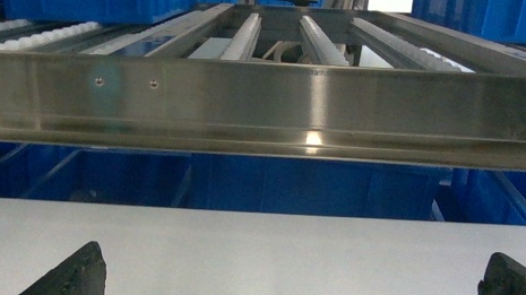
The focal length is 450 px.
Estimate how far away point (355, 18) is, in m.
1.273
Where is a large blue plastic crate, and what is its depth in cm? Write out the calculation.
Location: (227, 182)
Edge pixels: (191, 180), (435, 194)
Size in the image = √((435 − 191)² + (194 − 180)²) = 244 px
Real size ≈ 45.6 cm
Distance = focal length × real size / size in the image = 450 × 45.6 / 244 = 84.1 cm
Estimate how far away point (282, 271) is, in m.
0.454
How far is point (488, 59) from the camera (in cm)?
70.4
